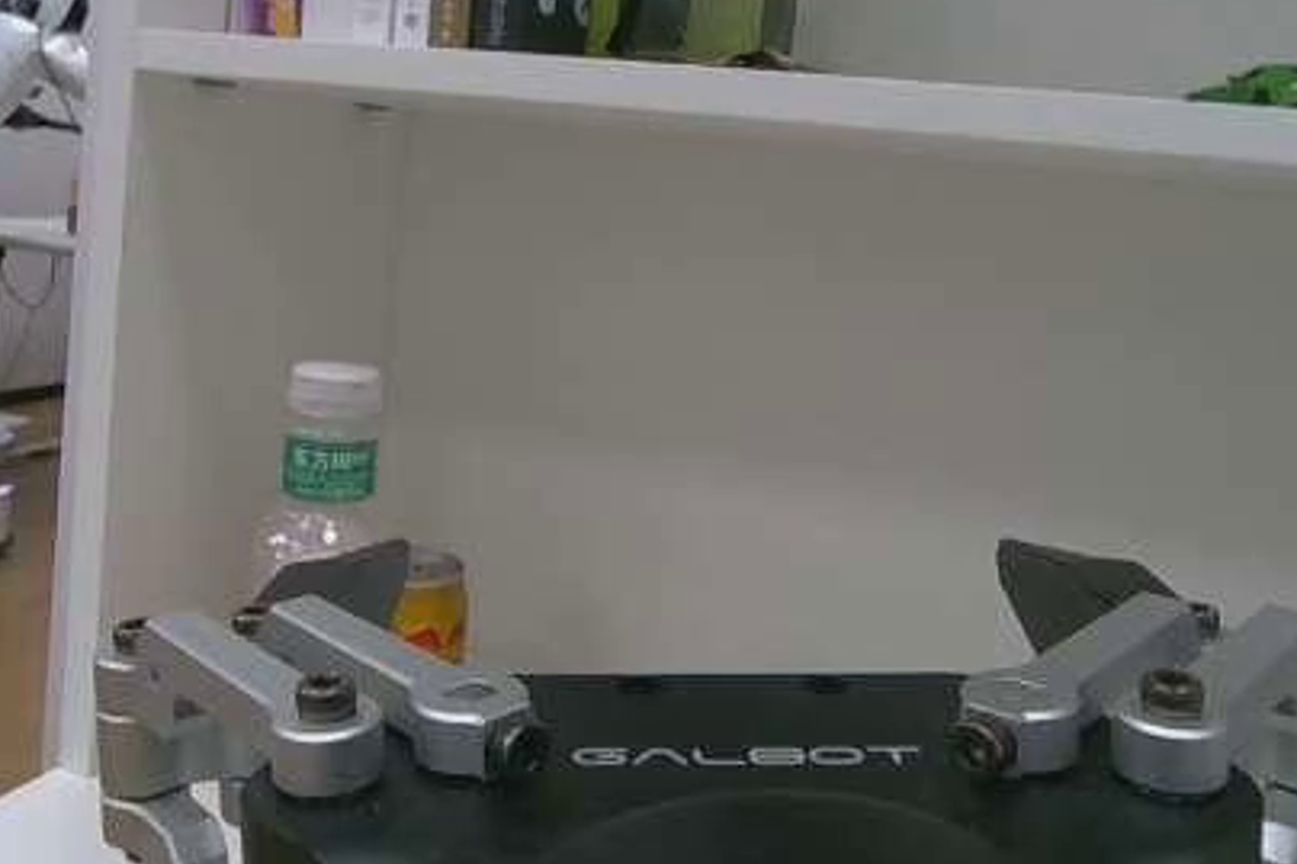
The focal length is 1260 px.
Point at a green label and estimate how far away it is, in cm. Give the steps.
Pixel: (325, 467)
Edge pixels: (284, 470), (374, 470)
Size in pixels = 374 - 284 = 90 px
True size ≈ 3.8 cm
Distance = focal length × true size / size in pixels = 1260 × 3.8 / 90 = 53.2 cm
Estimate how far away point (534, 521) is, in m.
0.75
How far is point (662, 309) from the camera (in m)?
0.71
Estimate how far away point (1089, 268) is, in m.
0.63
